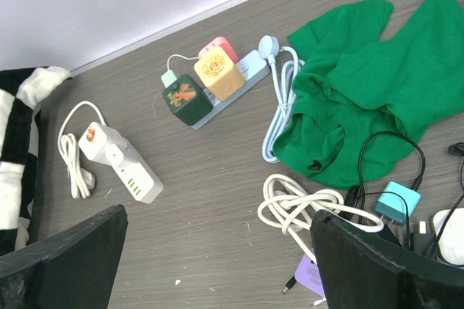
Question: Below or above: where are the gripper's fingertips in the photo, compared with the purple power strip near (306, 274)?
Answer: The gripper's fingertips appear above the purple power strip near (306, 274) in the photo.

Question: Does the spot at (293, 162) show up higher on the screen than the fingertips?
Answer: Yes.

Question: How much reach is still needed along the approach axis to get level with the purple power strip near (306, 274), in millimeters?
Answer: The approach-axis offset between the TCP and the purple power strip near (306, 274) is 84 mm.

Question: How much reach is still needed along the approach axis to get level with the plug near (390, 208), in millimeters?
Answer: The approach-axis offset between the TCP and the plug near (390, 208) is 141 mm.

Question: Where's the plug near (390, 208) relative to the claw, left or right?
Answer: Relative to the end effector, the plug near (390, 208) falls on the right.

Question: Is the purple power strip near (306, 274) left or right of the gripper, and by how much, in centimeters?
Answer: Measured left/right from the fingertips, the purple power strip near (306, 274) sits 11.1 cm right.

